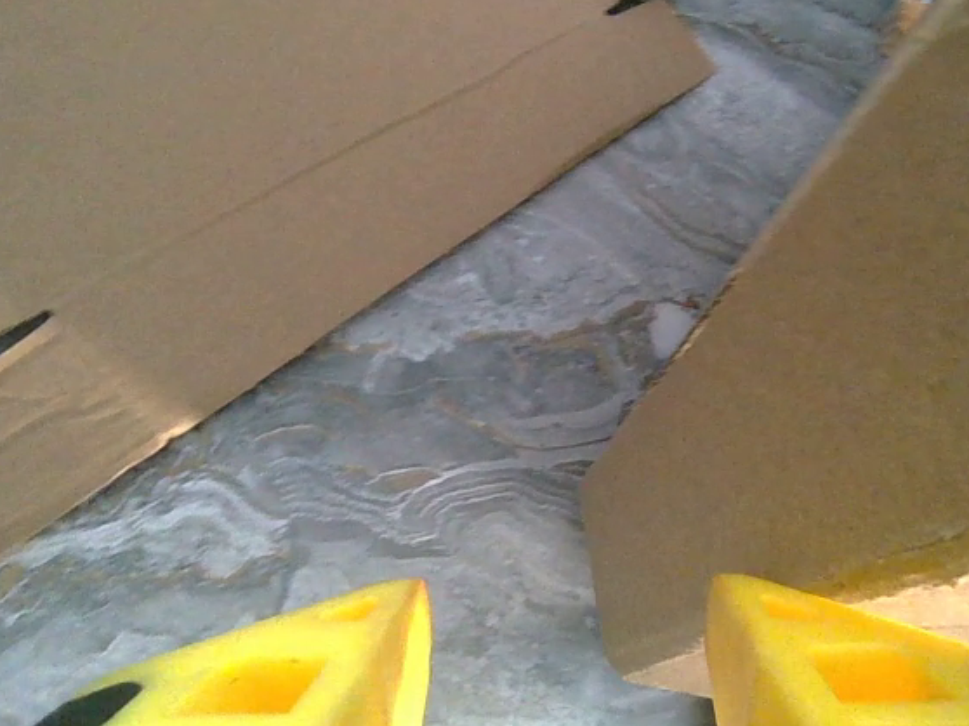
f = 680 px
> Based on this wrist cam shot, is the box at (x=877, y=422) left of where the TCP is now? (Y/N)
N.
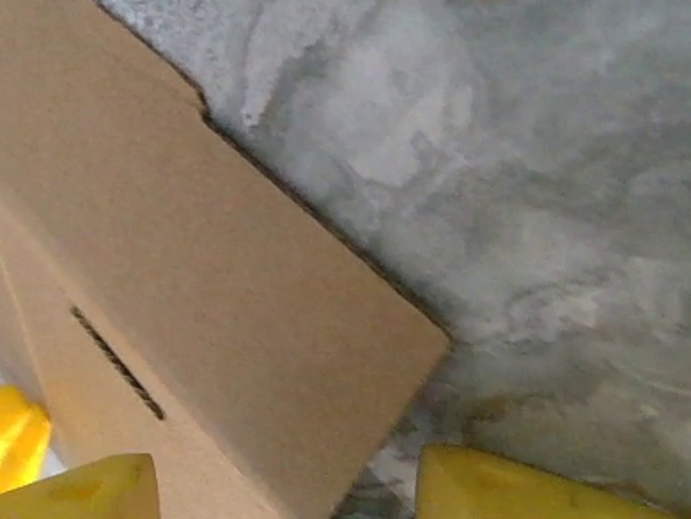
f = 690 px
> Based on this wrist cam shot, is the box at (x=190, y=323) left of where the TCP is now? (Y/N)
Y.
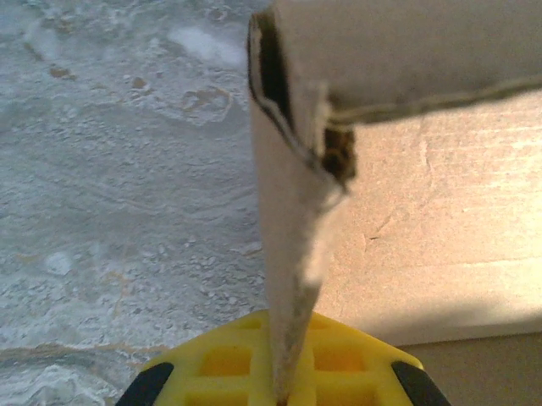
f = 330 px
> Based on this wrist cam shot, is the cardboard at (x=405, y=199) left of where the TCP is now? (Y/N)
N.
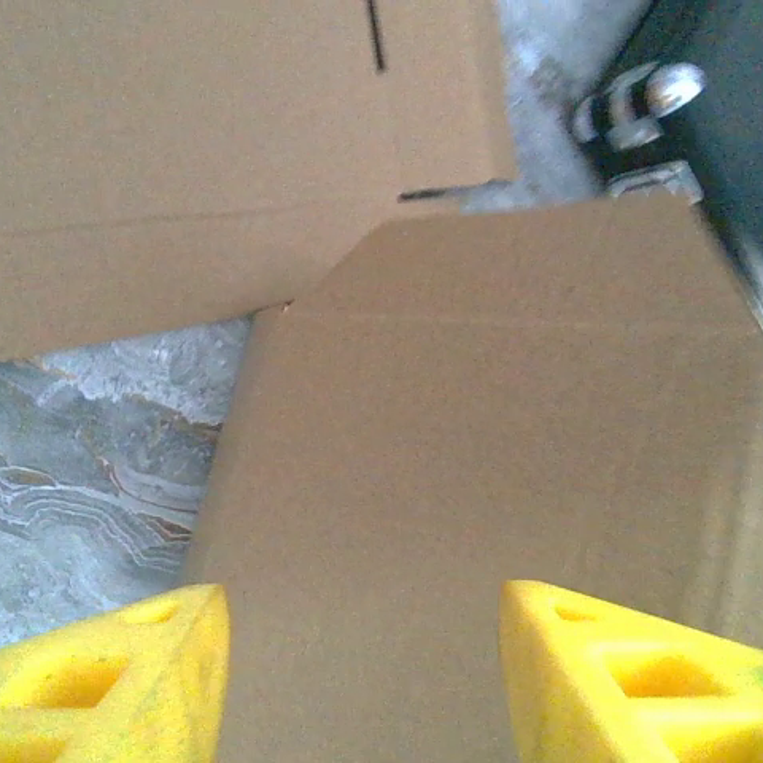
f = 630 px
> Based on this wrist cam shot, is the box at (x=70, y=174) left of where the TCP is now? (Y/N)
Y.
